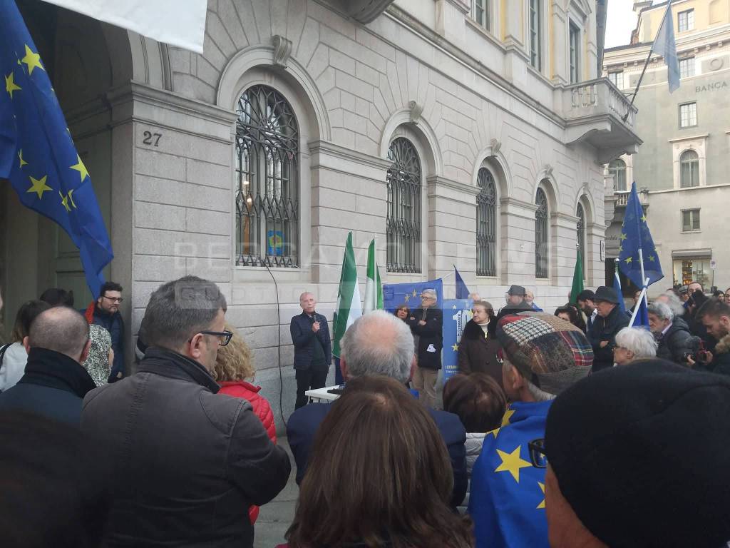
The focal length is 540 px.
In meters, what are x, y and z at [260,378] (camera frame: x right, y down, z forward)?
(-1.42, 1.42, 7.38)

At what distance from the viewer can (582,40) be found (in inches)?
719

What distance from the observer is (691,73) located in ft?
118

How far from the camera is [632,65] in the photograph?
123 ft

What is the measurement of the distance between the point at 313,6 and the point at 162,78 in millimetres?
3023

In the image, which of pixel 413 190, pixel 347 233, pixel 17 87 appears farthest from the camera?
pixel 413 190

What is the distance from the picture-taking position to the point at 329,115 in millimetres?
8531

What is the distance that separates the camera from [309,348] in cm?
731

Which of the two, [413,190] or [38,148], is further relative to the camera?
[413,190]

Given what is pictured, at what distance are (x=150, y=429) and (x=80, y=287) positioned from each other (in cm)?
592

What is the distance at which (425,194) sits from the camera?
11.0m

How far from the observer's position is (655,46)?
603 inches

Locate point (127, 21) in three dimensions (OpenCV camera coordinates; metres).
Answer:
(-2.06, -2.19, 4.70)

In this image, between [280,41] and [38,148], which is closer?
[38,148]

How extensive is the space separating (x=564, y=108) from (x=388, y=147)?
8574 mm

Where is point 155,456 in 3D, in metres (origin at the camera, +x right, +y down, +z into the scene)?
(-0.67, 0.58, 1.72)

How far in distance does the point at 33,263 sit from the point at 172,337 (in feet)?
21.7

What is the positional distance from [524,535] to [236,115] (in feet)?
21.6

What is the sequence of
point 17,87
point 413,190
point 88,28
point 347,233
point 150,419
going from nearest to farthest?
1. point 150,419
2. point 17,87
3. point 88,28
4. point 347,233
5. point 413,190

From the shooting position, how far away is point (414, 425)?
1491 mm

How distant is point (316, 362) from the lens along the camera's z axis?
291 inches

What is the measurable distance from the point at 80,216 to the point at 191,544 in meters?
3.06

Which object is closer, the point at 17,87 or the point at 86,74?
the point at 17,87
